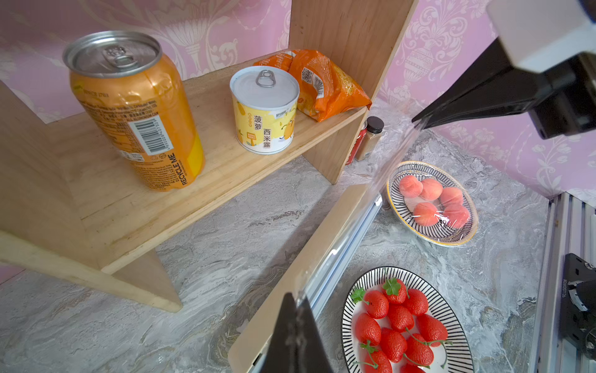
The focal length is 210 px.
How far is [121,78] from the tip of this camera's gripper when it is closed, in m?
0.15

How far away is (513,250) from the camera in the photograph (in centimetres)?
47.2

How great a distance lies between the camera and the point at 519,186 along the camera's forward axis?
1.915 ft

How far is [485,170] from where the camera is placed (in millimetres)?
604

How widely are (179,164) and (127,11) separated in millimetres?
240

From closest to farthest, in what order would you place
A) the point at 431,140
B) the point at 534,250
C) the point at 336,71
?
the point at 336,71 → the point at 534,250 → the point at 431,140

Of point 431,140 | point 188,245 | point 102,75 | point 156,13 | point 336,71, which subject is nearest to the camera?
point 102,75

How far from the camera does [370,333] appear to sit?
315 mm

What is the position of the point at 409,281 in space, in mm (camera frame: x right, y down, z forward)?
(206, 166, 377)

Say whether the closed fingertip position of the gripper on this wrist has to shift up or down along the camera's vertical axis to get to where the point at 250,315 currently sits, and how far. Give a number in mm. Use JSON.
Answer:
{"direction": "down", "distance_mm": 155}

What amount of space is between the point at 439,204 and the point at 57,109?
2.239ft

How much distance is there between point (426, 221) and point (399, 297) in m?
0.18

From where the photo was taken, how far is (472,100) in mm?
154

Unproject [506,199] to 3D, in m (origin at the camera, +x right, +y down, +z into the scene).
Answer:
(0.557, 0.040, 0.552)

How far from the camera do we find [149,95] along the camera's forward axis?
0.443 feet

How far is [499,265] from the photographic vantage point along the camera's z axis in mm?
447

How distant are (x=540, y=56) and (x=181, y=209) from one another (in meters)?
0.25

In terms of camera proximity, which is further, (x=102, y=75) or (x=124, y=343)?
(x=124, y=343)

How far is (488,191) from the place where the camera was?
56.1cm

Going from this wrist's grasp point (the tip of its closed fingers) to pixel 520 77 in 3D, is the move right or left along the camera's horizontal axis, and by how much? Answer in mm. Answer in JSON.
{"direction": "right", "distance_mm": 144}

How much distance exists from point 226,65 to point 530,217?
79.9cm

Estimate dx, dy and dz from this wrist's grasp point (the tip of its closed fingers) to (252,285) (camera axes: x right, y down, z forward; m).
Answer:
(-0.077, 0.119, 0.277)

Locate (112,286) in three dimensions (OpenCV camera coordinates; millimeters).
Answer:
(-167, 88, 191)

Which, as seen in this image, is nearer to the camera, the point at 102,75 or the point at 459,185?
the point at 102,75

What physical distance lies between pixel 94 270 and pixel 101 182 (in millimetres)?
88

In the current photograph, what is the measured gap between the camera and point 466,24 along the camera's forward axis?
557 millimetres

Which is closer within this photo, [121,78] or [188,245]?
[121,78]
